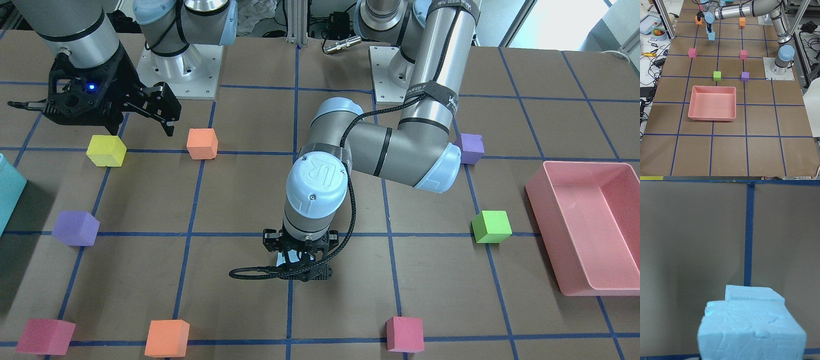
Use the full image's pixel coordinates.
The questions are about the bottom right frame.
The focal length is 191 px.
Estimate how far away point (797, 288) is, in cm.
26.9
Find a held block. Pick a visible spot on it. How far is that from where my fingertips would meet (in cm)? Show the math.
Where the fingertips would meet: pixel (745, 346), depth ≈ 16.0 cm
Held block: pixel (752, 339), depth ≈ 11.6 cm
Forward = object depth − fingertip depth = 11.6 − 16.0 = -4.4 cm
Right of the fingertips ≈ 0.1 cm
Down from the fingertips ≈ -2.0 cm
Straight-line distance = √(forward² + right² + down²) = √((-4.4)² + 0.1² + (-2.0)²) = 4.8 cm
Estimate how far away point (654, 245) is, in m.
0.244
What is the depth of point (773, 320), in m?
0.134
